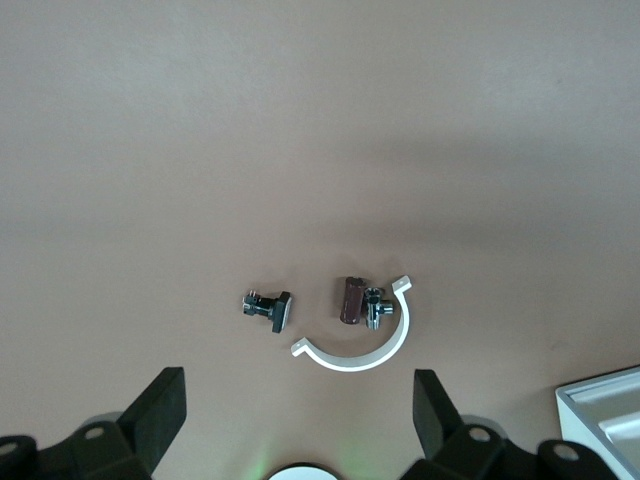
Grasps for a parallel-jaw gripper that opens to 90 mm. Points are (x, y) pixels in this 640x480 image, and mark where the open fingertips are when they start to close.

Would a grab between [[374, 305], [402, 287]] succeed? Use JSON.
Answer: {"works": false, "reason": "too_narrow"}

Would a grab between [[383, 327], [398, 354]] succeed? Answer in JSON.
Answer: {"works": true}

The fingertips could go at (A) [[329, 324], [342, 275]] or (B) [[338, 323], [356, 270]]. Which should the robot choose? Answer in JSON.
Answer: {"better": "B", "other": "slips"}

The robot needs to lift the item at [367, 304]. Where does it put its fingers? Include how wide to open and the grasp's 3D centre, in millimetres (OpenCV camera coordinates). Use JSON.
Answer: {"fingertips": [[348, 327], [375, 279]], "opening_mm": 85, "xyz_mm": [55, 85, 552]}

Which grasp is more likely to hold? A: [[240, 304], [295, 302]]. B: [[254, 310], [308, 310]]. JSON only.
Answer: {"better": "A", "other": "finger_hits_object"}

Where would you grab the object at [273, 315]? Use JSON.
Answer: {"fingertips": [[264, 324], [285, 288]]}

